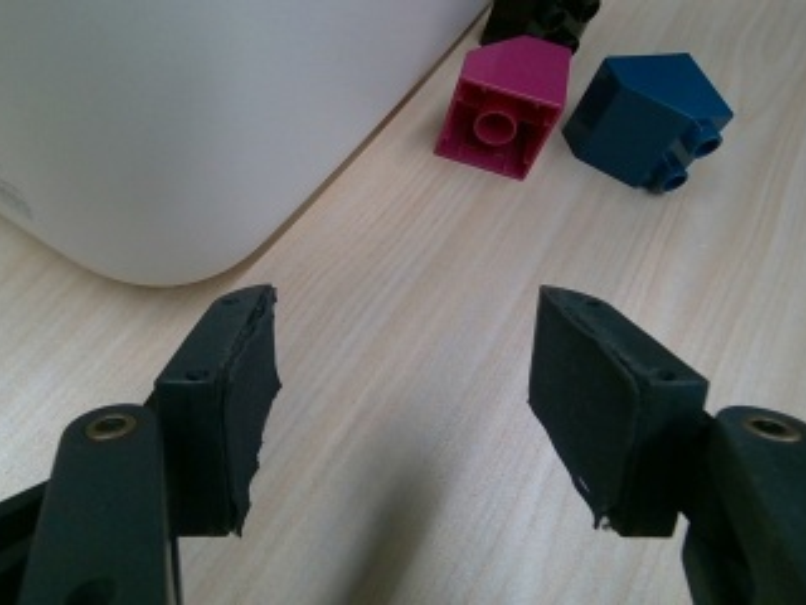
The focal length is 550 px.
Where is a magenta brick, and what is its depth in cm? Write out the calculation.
Position in the image: (507, 107)
Edge pixels: (456, 85), (557, 119)
Apparent size = √((557 - 456)² + (119 - 85)²) = 107 px
Physical size ≈ 3.1 cm
Distance = focal length · physical size / apparent size = 550 · 3.1 / 107 = 15.9 cm
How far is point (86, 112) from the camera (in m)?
0.086
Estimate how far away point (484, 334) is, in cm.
15.4
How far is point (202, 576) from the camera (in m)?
0.117
